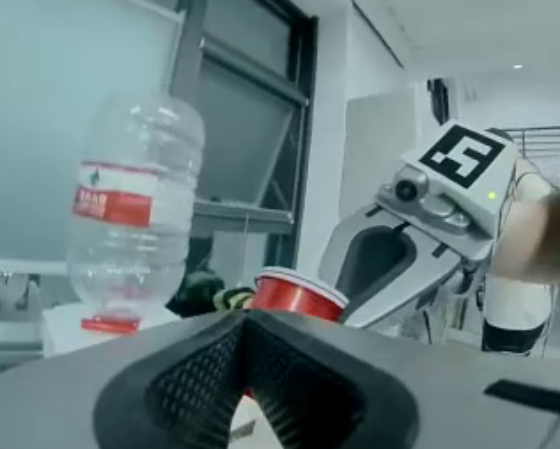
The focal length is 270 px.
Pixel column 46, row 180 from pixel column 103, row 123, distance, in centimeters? about 62.1 cm
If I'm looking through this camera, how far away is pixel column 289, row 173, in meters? about 1.646 m
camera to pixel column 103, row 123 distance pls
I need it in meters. about 0.398 m
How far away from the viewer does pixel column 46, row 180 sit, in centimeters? about 74.0 cm
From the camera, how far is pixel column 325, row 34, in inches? about 61.0 in
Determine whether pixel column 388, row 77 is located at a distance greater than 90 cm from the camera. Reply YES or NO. YES
